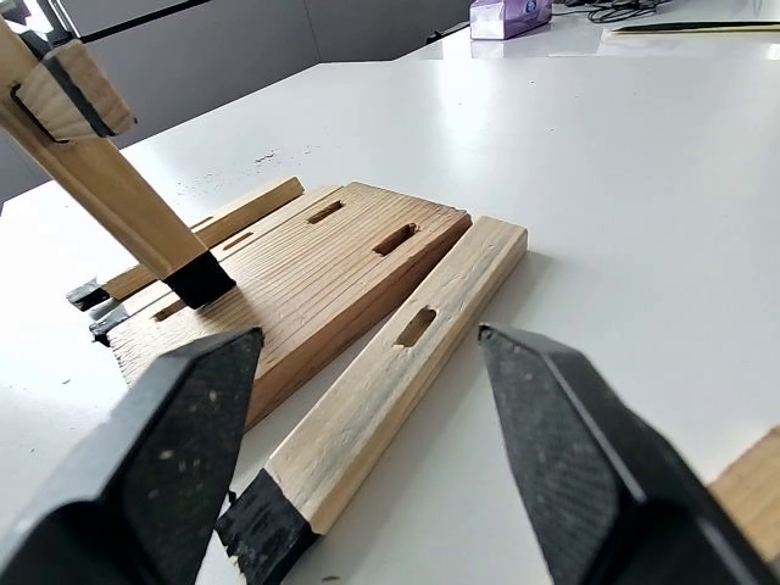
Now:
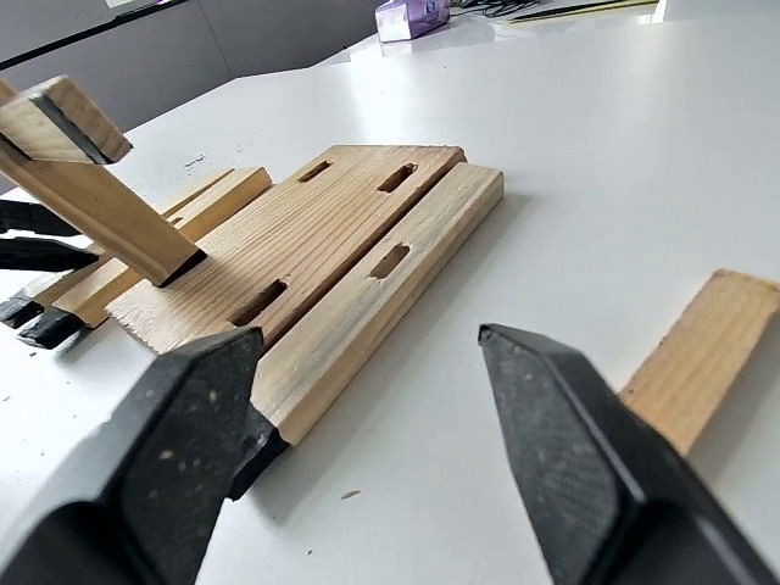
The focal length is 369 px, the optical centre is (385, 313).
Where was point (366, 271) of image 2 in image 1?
[392, 337]
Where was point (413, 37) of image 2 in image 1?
[507, 37]
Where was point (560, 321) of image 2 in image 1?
hidden
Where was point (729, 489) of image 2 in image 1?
out of view
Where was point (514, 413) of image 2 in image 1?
on the gripper
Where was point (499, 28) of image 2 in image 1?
[604, 37]
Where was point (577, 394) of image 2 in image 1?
on the gripper
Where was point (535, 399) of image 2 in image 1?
on the gripper
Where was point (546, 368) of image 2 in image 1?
on the gripper
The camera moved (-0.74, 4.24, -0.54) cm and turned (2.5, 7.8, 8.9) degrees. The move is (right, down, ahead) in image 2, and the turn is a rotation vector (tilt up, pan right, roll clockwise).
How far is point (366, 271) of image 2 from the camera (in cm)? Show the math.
Match in image 1: (392, 337)
Lens distortion: small
Without the rotation = (392, 337) rotated by (-2.5, -7.8, -8.9) degrees = (347, 356)
Disparity in y = 356 − 271 = 85 px
Pixels from centre = 356 − 313 = 43 px
Depth = (focal length × move down − pixels from centre × move ahead) ÷ disparity = (369 × 4.24 − 43 × (-0.54)) ÷ 85 = (1564.56 − (-23.22)) ÷ 85 = 1587.78 ÷ 85 = 18.7 cm
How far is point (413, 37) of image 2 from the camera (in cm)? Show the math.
Match in image 1: (507, 37)
Lens distortion: small
Without the rotation = (507, 37) rotated by (-2.5, -7.8, -8.9) degrees = (411, 57)
Disparity in y = 57 − 37 = 20 px
Pixels from centre = 57 − 313 = -256 px
Depth = (focal length × move down − pixels from centre × move ahead) ÷ disparity = (369 × 4.24 − (-256) × (-0.54)) ÷ 20 = (1564.56 − 138.24) ÷ 20 = 1426.32 ÷ 20 = 71.3 cm
